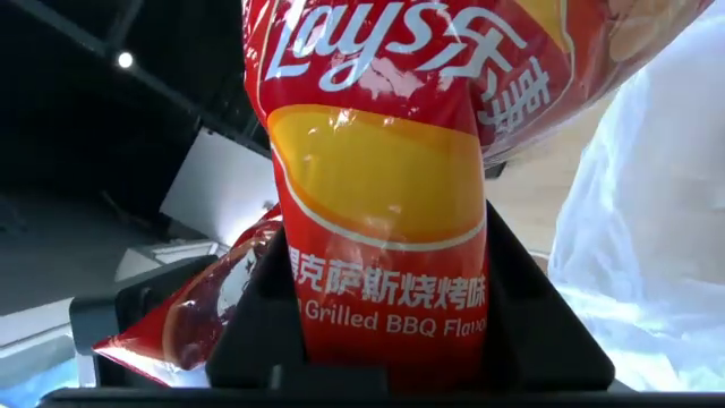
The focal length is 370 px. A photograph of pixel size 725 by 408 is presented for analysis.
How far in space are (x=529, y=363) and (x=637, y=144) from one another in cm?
40.7

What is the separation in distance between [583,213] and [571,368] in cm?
36.7

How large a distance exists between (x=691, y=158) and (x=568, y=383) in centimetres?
40.9

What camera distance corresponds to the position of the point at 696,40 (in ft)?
1.068

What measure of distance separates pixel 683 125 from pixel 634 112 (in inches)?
1.64

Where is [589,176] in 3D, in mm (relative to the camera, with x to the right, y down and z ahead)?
(235, -29, 383)

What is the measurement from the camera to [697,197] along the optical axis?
33.7cm

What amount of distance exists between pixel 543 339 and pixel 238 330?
0.058 metres

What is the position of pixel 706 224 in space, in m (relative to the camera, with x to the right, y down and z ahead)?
(0.299, 0.019, 0.320)

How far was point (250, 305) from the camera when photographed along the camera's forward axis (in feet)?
0.252

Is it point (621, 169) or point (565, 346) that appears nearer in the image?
point (565, 346)

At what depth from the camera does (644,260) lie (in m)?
0.338

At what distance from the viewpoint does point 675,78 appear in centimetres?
34.6

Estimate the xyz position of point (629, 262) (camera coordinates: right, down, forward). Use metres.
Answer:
(0.247, 0.055, 0.342)

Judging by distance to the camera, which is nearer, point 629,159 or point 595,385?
point 595,385

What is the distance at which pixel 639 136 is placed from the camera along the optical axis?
37.4cm

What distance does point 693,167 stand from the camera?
0.349m

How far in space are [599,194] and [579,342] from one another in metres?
0.369

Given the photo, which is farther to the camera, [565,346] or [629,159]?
[629,159]

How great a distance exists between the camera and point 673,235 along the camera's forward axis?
332 mm

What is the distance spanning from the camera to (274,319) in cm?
7.4
